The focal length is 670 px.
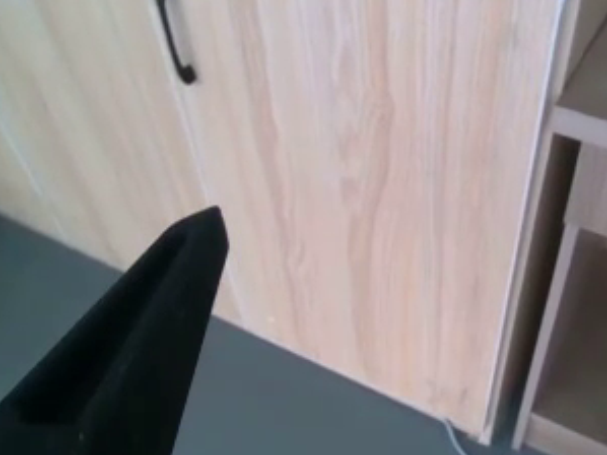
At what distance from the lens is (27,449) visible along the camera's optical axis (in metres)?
0.081

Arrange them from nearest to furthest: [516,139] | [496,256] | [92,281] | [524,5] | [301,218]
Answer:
1. [524,5]
2. [516,139]
3. [496,256]
4. [301,218]
5. [92,281]

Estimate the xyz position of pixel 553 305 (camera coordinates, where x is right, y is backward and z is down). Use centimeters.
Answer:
(29.8, -75.5, 9.5)

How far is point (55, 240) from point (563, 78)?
1.185m

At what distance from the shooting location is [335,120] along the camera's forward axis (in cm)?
71.1

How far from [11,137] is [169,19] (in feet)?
1.837

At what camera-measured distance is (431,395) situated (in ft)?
3.242

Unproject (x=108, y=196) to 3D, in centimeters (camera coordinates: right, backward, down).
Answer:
(-30.1, -112.4, -4.5)

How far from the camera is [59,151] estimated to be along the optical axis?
110.7 cm

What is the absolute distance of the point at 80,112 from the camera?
99.5 cm

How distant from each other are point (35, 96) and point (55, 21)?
18.9 centimetres

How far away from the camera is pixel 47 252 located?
1456 millimetres

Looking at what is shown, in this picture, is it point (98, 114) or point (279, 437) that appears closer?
point (98, 114)

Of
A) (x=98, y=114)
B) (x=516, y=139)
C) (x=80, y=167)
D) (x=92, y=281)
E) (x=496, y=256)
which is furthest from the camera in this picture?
(x=92, y=281)

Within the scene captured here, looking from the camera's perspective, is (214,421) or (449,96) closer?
(449,96)

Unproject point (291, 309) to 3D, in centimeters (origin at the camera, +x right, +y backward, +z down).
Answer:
(-1.5, -104.6, 13.2)

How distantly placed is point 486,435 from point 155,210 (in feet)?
2.024

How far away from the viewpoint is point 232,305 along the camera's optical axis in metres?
1.145

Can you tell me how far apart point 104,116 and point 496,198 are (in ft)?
1.855

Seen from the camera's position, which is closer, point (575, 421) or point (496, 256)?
point (496, 256)

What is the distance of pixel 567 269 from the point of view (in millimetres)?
700

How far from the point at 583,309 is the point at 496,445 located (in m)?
0.268

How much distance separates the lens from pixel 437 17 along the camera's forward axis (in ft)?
1.842
